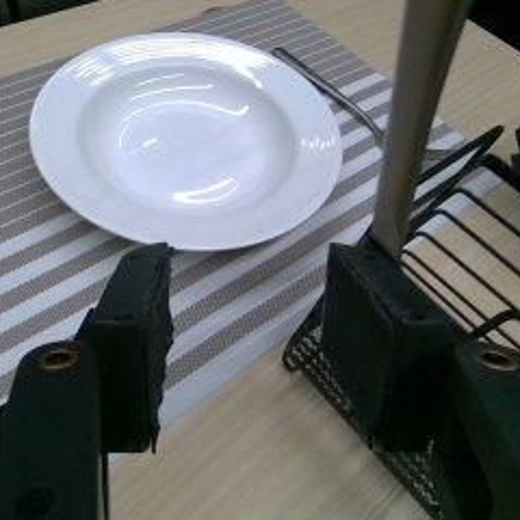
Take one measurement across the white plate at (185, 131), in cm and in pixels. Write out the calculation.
Physical size ≈ 20.6 cm
Opposite edges: (31, 141), (341, 141)
Size in the image = 341 - 31 = 310 px
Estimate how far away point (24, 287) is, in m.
0.28
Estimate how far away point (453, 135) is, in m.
0.40
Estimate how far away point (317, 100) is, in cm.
34.9
